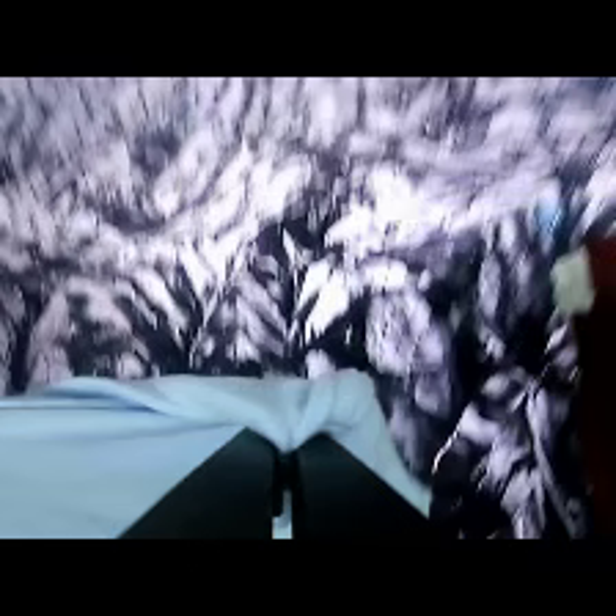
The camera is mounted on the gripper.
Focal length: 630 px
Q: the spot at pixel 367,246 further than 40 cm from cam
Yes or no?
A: Yes.
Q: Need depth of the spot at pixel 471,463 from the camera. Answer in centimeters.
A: 51.2 cm.
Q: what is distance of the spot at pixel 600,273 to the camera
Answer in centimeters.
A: 52.4 cm.
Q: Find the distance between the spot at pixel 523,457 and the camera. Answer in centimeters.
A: 50.5 cm.
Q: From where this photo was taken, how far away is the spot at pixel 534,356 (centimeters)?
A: 52.1 cm.
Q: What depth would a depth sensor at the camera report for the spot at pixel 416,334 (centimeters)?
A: 54.5 cm.
